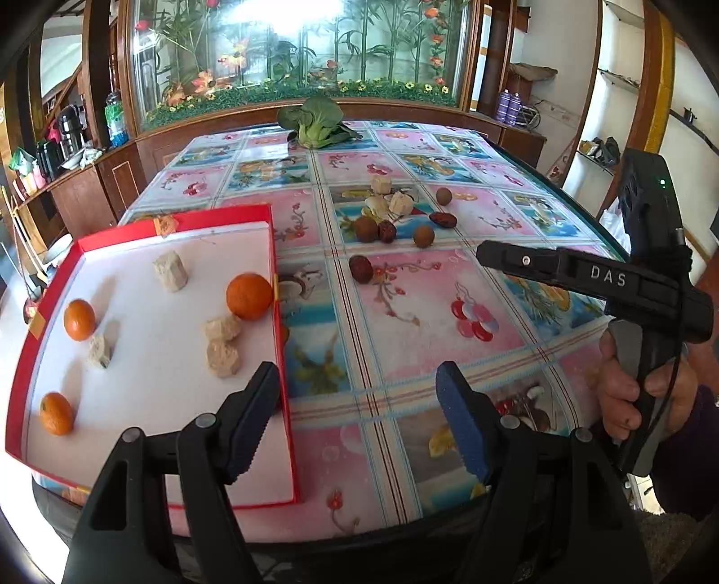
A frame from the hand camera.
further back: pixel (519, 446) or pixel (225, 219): pixel (225, 219)
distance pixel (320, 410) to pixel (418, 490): 7.4 centimetres
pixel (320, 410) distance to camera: 15.2 centimetres
